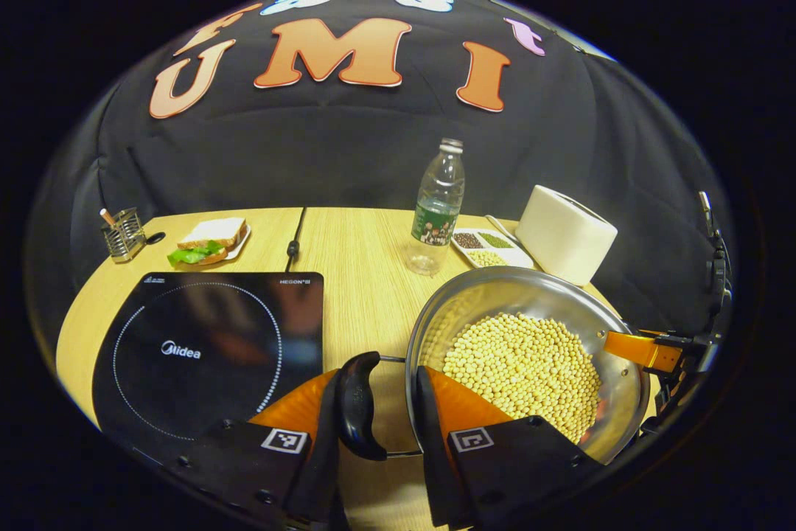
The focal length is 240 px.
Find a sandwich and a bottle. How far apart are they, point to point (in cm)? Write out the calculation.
Sandwich: at (217, 234), depth: about 32.4 cm
Bottle: at (443, 179), depth: about 23.6 cm
Gap across the image: about 34.3 cm
Depth gap = 32.4 - 23.6 = 8.8 cm
Total distance = sqrt(gap across the image^2 + depth gap^2) = sqrt(34.3^2 + 8.8^2) = 35.4 cm
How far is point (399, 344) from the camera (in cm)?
22.5
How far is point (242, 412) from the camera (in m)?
0.108
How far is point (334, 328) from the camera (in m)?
0.234
